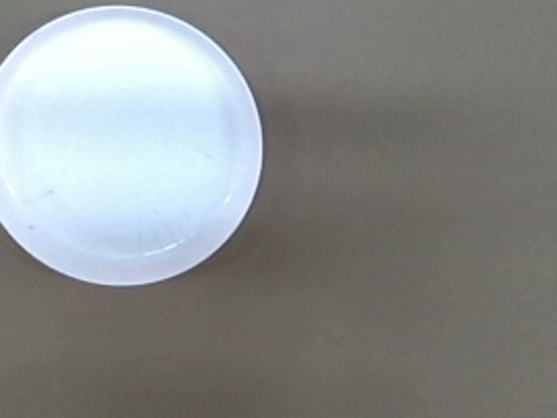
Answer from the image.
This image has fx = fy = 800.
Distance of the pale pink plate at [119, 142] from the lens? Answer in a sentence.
The pale pink plate at [119, 142] is at a depth of 20 in.
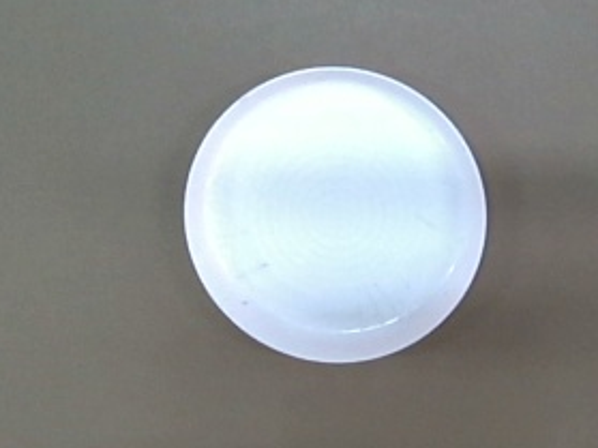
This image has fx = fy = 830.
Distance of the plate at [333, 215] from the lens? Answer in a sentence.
The plate at [333, 215] is at a depth of 21 in.
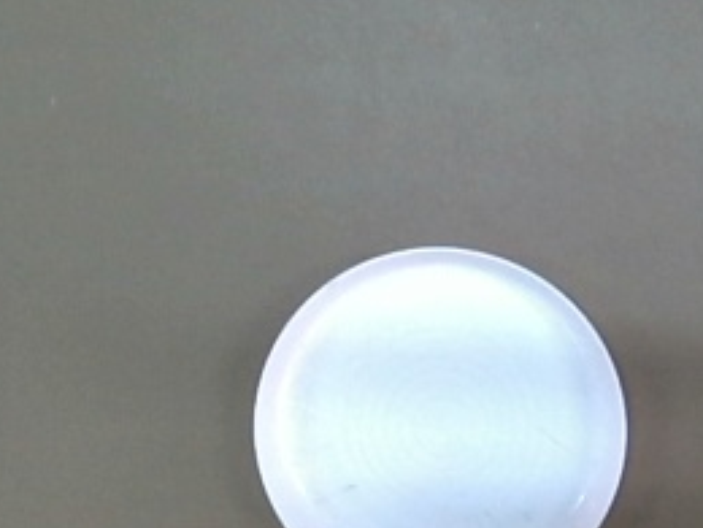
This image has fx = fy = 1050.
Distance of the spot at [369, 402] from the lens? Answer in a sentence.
The spot at [369, 402] is at a depth of 21 in.
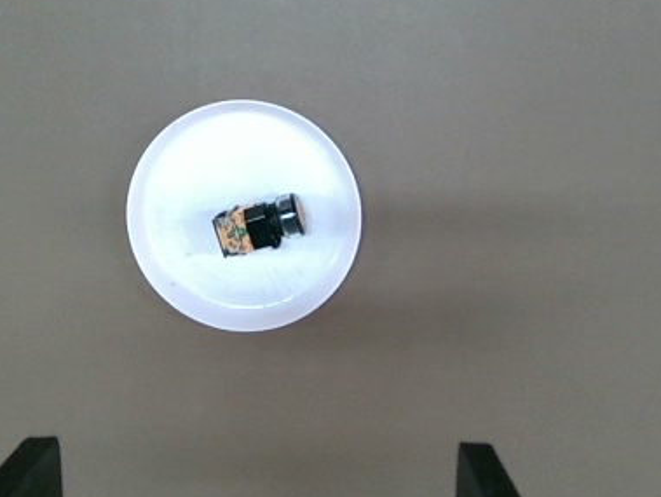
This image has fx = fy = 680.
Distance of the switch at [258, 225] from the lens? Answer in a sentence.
The switch at [258, 225] is at a depth of 20 in.
